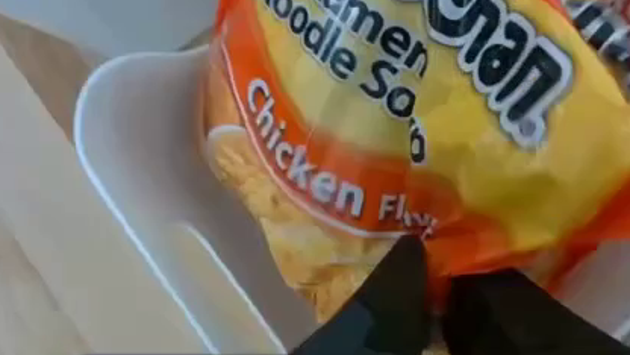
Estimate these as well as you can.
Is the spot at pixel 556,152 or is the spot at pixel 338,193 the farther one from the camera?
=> the spot at pixel 338,193
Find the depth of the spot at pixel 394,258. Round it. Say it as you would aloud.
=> nine centimetres
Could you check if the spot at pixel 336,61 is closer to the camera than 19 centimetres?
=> yes
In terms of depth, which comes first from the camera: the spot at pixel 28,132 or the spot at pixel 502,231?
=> the spot at pixel 502,231
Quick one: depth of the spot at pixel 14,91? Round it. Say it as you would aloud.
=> twenty-five centimetres
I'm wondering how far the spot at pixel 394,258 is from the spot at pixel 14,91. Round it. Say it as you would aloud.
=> twenty-three centimetres
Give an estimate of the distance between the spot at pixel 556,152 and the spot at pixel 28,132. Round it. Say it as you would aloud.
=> twenty-four centimetres
